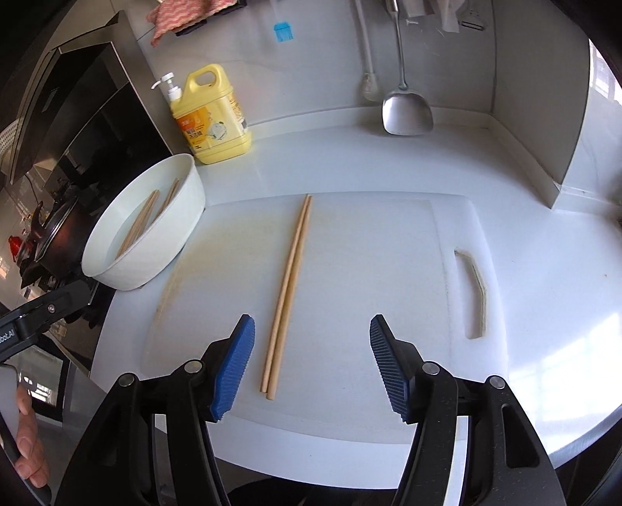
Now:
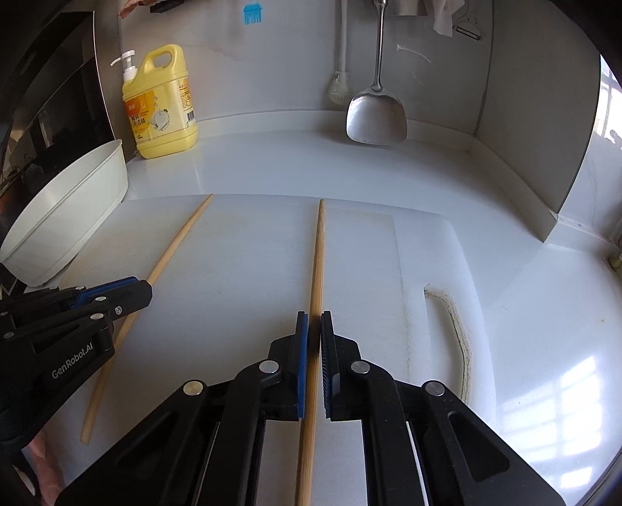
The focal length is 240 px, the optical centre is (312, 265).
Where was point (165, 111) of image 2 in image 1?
[221, 123]
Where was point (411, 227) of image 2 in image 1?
[444, 208]
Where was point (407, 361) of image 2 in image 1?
[447, 294]
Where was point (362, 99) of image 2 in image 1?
[393, 99]
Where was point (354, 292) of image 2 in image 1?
[412, 255]
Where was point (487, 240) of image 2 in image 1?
[501, 211]
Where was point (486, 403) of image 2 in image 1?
[499, 322]
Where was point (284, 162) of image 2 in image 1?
[341, 161]
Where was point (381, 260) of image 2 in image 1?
[426, 234]
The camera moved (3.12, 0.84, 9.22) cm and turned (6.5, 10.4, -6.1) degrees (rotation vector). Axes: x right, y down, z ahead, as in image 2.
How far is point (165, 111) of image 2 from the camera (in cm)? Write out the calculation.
Match in image 1: (221, 123)
Lens distortion: too large to triangulate
Estimated depth ≈ 29.3 cm
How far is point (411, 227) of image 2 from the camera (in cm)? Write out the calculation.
Match in image 1: (444, 208)
Lens distortion: too large to triangulate
Estimated depth ≈ 18.9 cm
